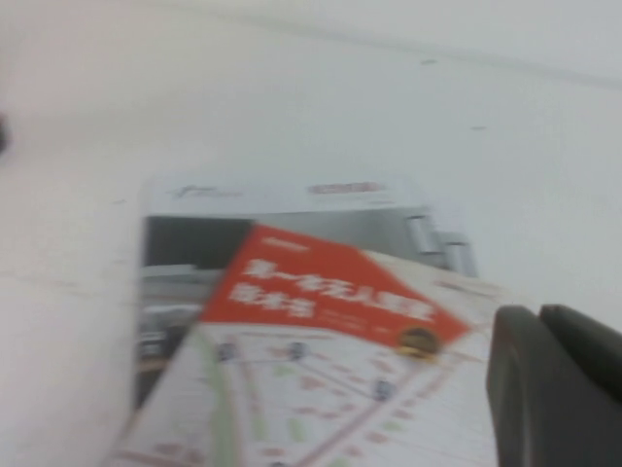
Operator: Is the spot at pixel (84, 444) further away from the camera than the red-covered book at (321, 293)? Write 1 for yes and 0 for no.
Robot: 0
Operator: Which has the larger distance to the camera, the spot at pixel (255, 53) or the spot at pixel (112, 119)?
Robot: spot at pixel (255, 53)
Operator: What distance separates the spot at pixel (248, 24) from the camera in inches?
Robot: 29.0
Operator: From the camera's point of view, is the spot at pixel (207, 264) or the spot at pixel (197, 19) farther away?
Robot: spot at pixel (197, 19)
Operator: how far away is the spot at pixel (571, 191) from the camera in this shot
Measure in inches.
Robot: 20.3
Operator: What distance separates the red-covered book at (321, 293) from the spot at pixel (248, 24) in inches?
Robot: 19.0
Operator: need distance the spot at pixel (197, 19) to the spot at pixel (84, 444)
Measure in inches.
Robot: 22.6
